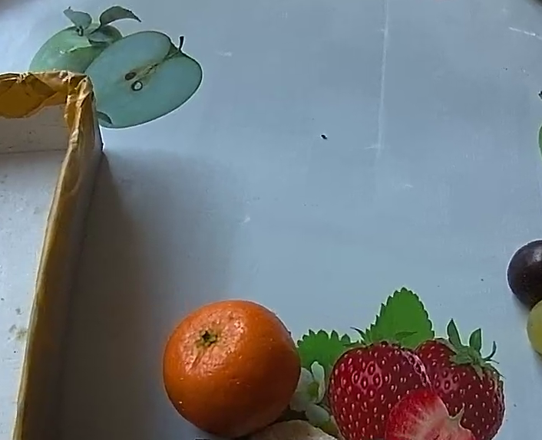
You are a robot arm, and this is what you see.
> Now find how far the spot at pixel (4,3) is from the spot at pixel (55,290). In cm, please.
Approximately 22.0 centimetres
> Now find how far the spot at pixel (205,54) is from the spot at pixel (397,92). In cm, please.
Approximately 8.9 centimetres
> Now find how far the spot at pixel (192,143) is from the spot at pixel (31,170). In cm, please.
Approximately 6.5 centimetres
